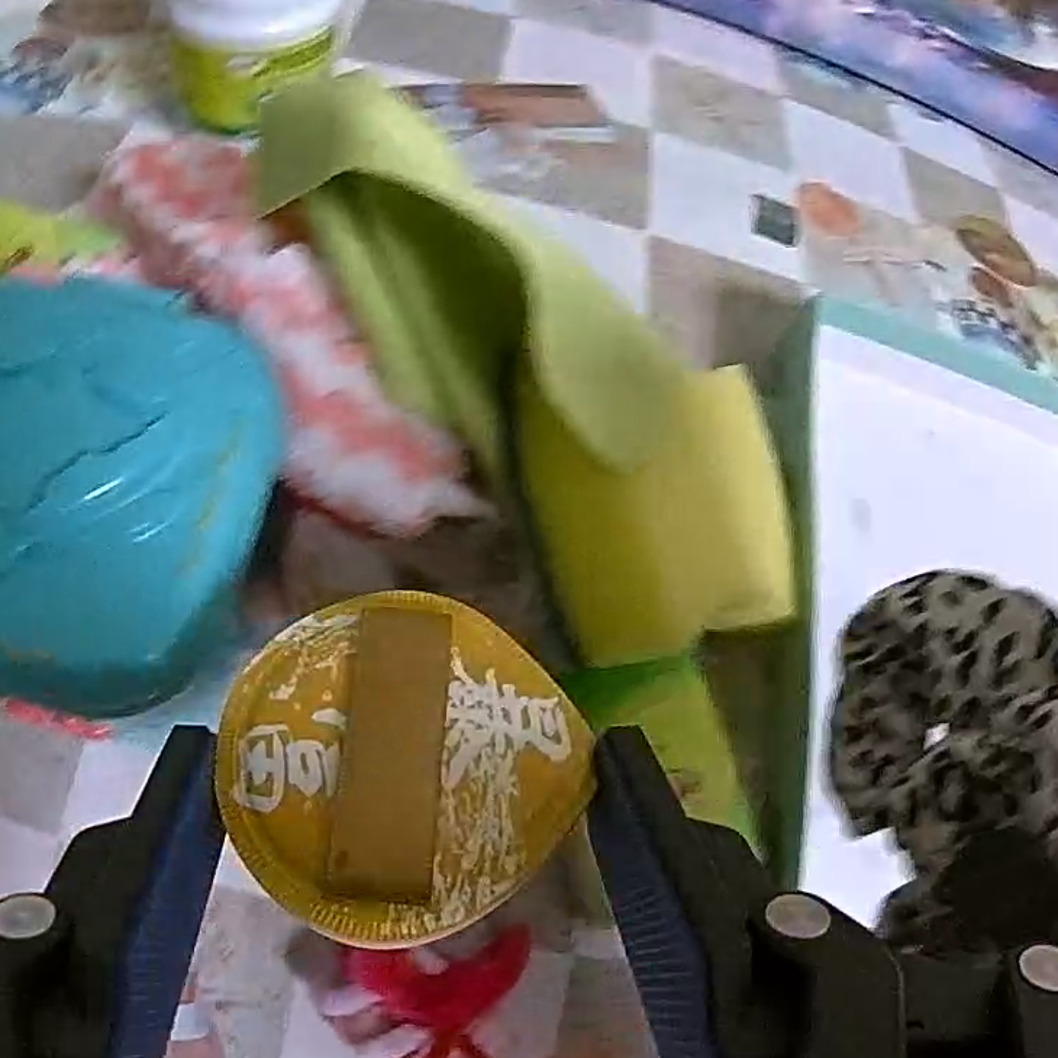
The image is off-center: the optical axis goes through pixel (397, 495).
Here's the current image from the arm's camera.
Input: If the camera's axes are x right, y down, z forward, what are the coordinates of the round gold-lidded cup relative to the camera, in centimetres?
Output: [-0.1, 3.0, 11.2]
